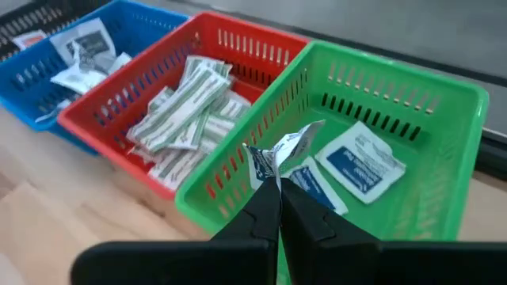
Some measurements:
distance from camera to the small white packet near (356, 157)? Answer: 7.4 in
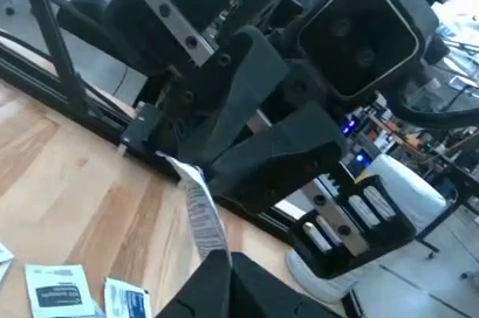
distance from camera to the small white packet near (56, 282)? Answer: 13.2 in
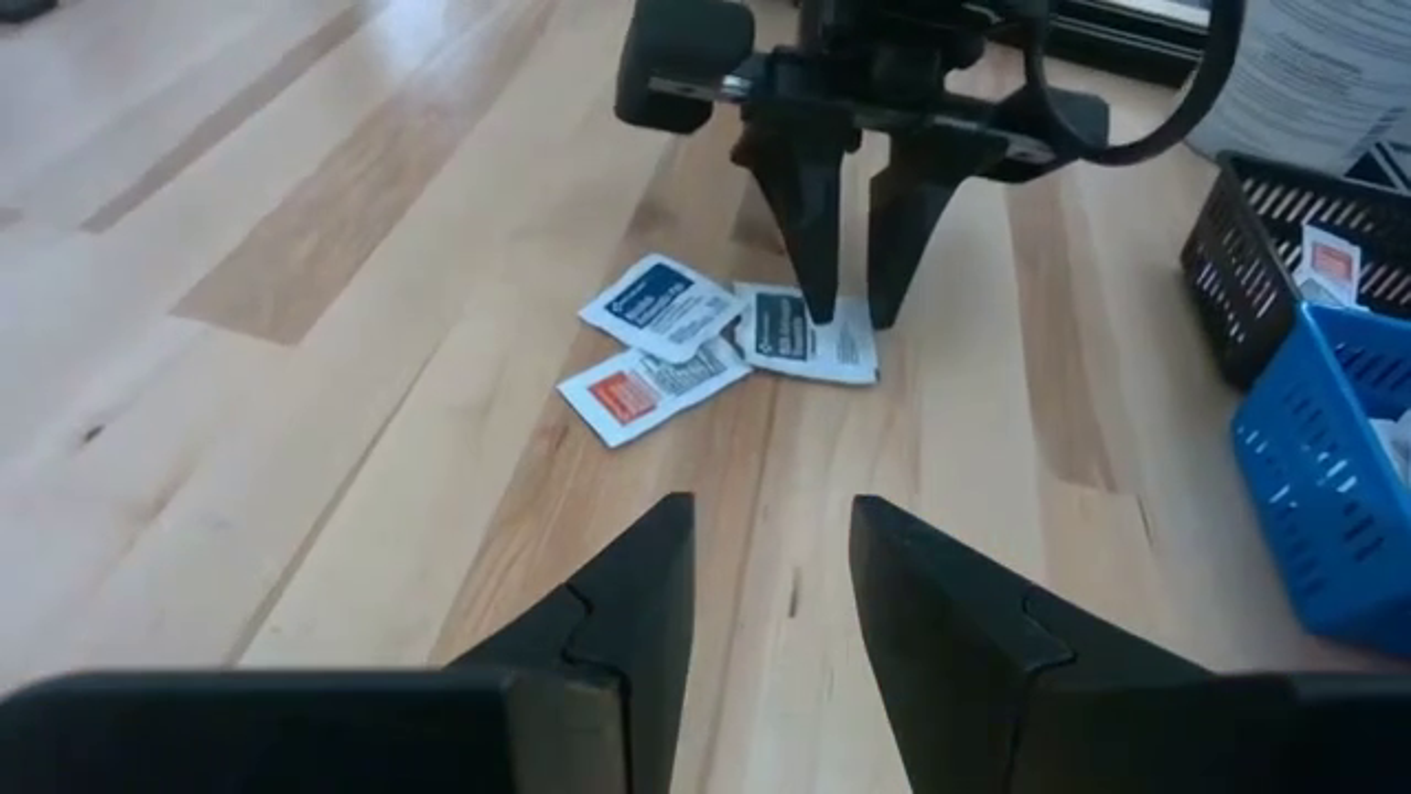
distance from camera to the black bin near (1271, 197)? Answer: 13.0 in
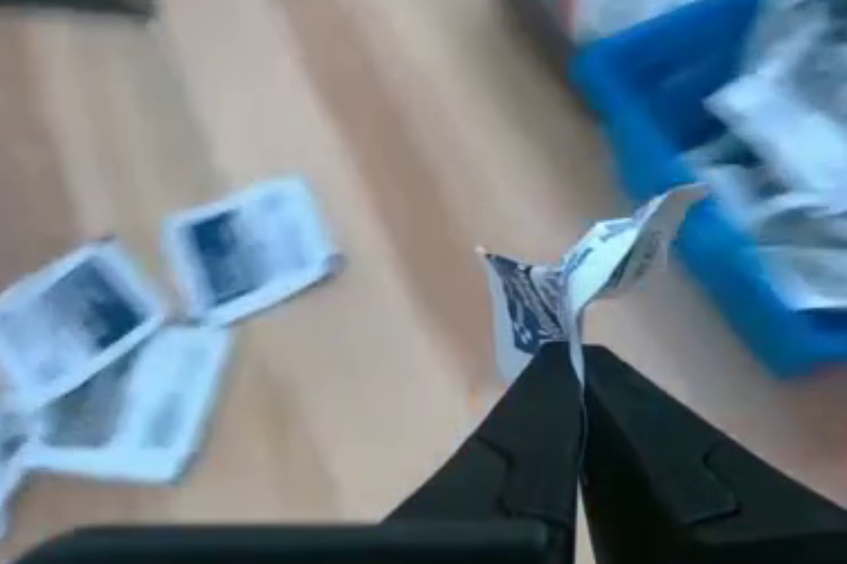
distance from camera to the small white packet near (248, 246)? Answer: 10.0 in
